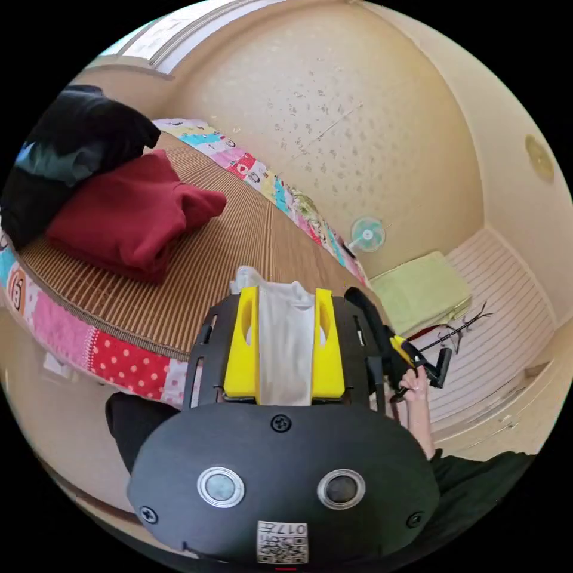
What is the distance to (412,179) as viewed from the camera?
1.27 meters

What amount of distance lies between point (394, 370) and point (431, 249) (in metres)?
2.33

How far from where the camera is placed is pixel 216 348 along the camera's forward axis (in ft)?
0.25

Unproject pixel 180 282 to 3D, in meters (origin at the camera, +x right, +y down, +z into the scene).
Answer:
(-0.182, -0.018, 0.252)

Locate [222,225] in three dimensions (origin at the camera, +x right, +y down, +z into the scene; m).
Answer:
(-0.180, -0.185, 0.422)

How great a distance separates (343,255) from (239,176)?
1.05 m

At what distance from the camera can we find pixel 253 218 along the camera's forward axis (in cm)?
57.8

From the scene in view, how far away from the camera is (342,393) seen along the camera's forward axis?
62 mm

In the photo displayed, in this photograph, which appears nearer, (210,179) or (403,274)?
(210,179)

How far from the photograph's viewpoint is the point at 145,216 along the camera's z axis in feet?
0.53

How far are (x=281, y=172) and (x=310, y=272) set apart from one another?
115.7cm

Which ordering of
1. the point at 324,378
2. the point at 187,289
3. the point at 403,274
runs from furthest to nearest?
the point at 403,274, the point at 187,289, the point at 324,378

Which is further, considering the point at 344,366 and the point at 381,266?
the point at 381,266

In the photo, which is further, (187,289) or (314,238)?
(314,238)

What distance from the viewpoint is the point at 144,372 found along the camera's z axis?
0.15 meters

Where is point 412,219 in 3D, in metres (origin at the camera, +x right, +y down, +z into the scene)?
(1.521, -0.901, 1.646)

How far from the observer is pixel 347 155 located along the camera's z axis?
116.7 centimetres

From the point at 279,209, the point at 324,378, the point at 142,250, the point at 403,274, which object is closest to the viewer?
the point at 324,378

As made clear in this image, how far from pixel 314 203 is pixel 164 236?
1621 mm

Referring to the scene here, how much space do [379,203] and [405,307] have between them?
4.324 feet

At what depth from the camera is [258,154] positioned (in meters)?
1.14

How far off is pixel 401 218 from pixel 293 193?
134.3 centimetres

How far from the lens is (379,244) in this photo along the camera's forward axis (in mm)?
1496
